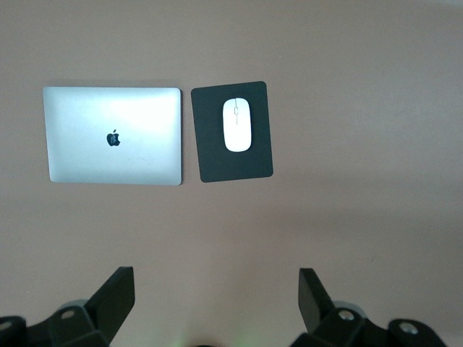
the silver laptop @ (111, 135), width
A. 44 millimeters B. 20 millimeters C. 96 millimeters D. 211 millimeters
D. 211 millimeters

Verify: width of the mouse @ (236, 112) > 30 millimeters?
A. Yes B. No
A. Yes

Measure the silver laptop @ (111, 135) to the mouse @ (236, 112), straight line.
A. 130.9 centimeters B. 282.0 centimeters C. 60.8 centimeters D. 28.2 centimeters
D. 28.2 centimeters

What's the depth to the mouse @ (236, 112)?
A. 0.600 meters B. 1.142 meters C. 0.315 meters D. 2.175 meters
A. 0.600 meters

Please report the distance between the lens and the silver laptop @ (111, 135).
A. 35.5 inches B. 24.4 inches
B. 24.4 inches

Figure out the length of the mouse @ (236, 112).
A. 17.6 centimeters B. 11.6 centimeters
B. 11.6 centimeters

